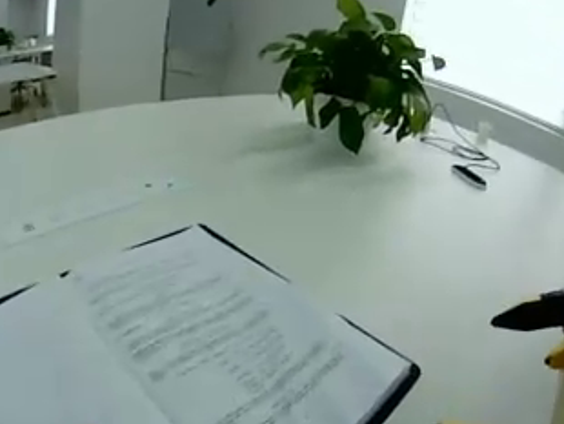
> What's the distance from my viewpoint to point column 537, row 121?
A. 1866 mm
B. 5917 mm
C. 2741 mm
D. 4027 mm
A. 1866 mm
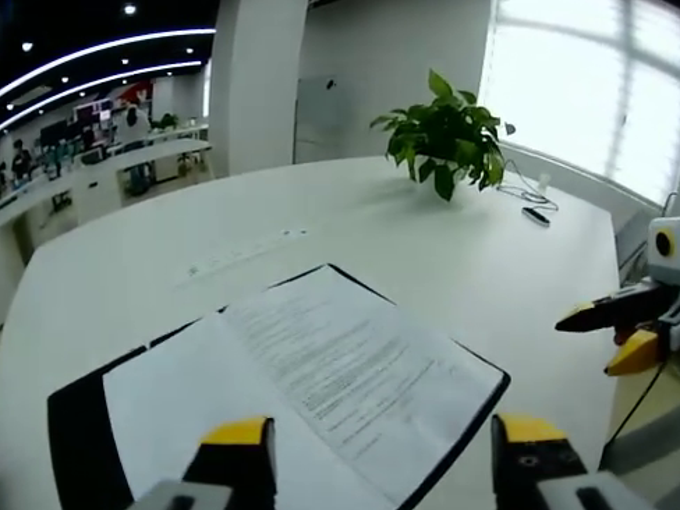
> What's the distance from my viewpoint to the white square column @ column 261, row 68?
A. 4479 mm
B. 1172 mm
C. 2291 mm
C. 2291 mm
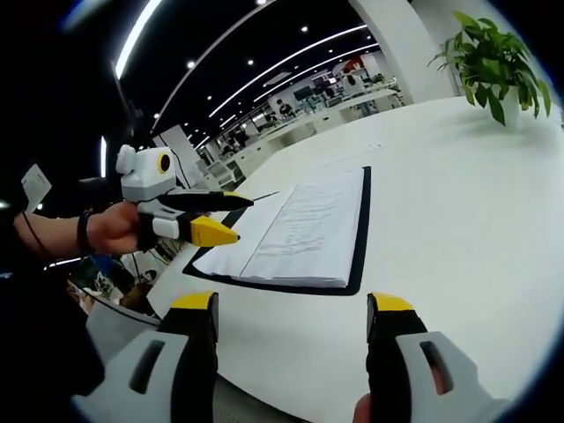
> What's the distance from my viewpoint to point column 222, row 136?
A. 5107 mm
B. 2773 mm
A. 5107 mm
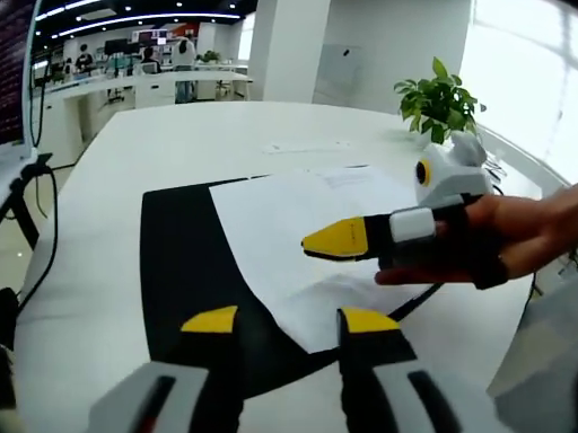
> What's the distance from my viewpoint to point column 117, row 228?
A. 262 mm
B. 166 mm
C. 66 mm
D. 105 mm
A. 262 mm
